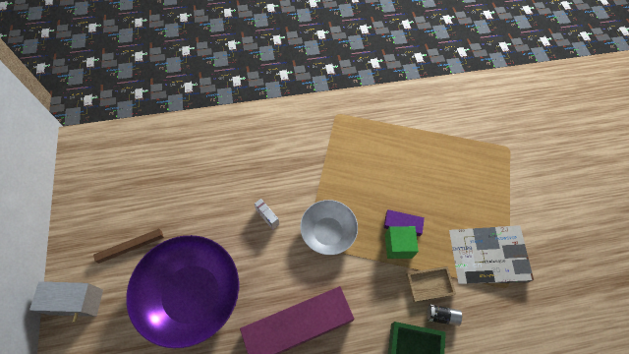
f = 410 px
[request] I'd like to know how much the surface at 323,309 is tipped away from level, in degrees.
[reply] approx. 0 degrees
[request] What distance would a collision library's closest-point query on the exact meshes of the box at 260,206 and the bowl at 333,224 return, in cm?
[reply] approx. 3.9 cm
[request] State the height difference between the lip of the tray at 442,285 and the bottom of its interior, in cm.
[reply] approx. 0.8 cm
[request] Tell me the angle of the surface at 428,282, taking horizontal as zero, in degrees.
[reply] approx. 0 degrees
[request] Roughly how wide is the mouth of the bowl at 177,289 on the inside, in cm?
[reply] approx. 17.1 cm
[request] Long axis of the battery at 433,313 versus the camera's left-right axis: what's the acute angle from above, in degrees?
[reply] approx. 10 degrees
